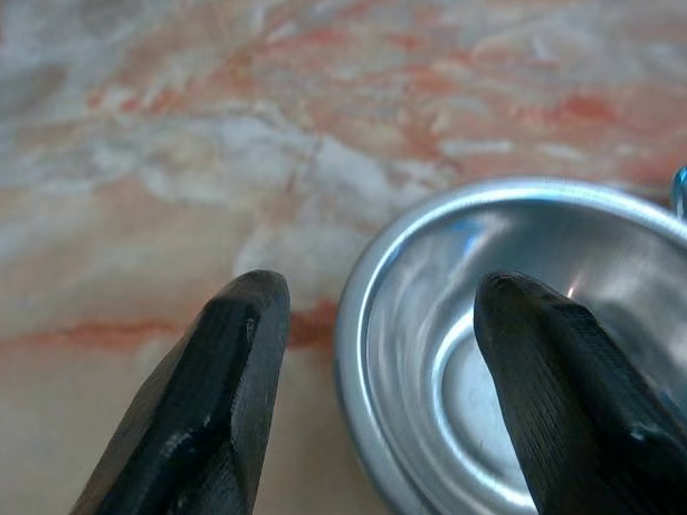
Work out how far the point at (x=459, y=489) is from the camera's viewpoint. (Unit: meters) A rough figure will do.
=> 0.13m.
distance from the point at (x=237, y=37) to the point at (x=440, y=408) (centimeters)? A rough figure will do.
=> 30cm.
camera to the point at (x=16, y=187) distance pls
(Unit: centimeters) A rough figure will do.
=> 24cm.
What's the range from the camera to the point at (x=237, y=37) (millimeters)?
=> 331mm.
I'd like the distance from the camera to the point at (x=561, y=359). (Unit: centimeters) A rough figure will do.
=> 7cm.
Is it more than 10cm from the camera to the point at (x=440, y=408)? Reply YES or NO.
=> YES.
